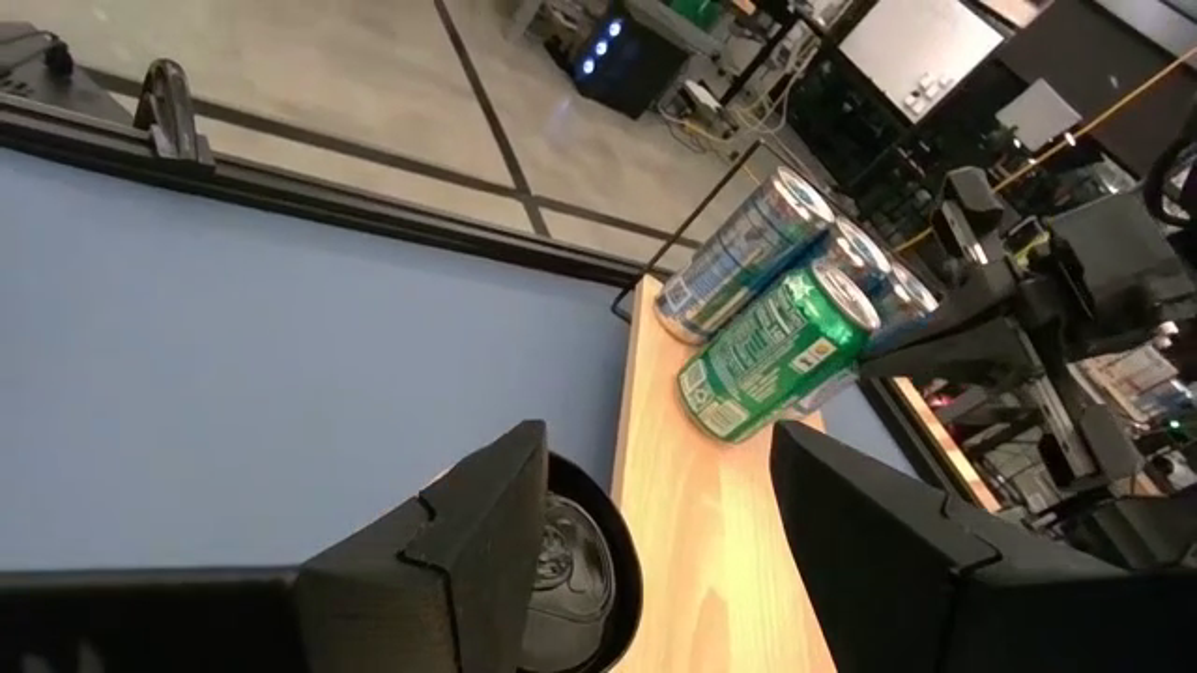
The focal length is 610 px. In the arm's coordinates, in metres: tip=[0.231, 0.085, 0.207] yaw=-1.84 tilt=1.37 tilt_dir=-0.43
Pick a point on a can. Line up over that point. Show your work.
Can: at (571, 569)
Where the gripper would land: below the picture
Error right in the picture ≈ 0.012 m
Error up in the picture ≈ 0.002 m
Picture right, in the arm's axes = (cos(yaw), sin(yaw)) = (cos(-1.84), sin(-1.84)) = (-0.266, -0.964)
Picture up, in the arm's axes = (-sin(yaw), cos(yaw)) = (0.964, -0.266)
Move = error right × picture right + error up × picture up = 0.012 × (-0.266, -0.964) + 0.002 × (0.964, -0.266) = (-0.001, -0.012) m
New position = tip + move = (0.231, 0.085) + (-0.001, -0.012) = (0.230, 0.073) m
Length of the move = √((-0.001)² + (-0.012)²) = 0.012 m
Already lined up (within 0.02 m)? 0.012 < 0.02, so yes
